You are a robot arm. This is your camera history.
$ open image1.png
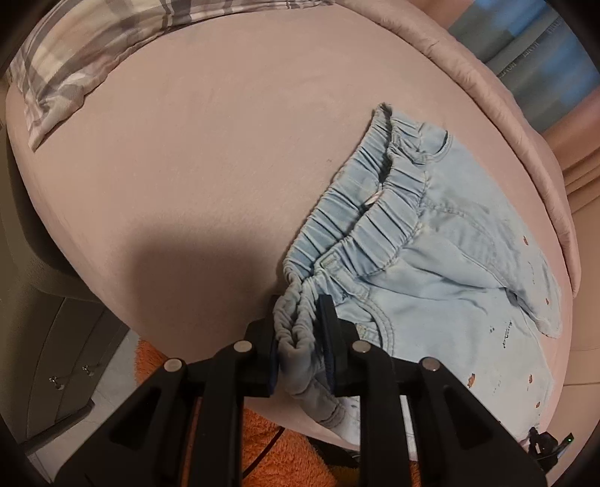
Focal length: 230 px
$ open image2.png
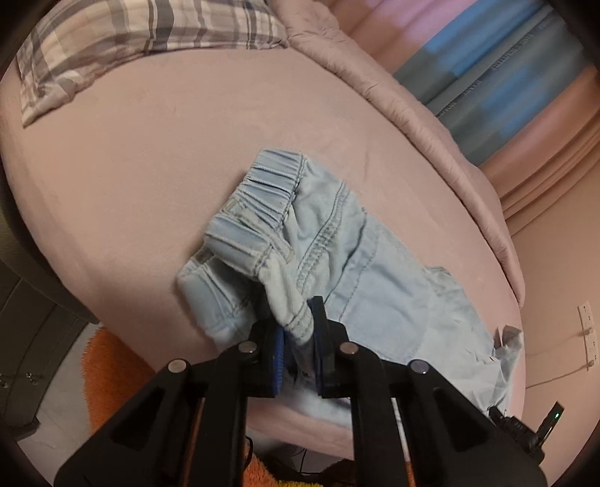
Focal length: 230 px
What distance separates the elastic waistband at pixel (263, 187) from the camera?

~5.0 inches

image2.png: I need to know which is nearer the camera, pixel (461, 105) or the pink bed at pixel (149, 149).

the pink bed at pixel (149, 149)

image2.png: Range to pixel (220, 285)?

~4.0 inches

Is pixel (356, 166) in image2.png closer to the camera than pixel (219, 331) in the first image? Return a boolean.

false

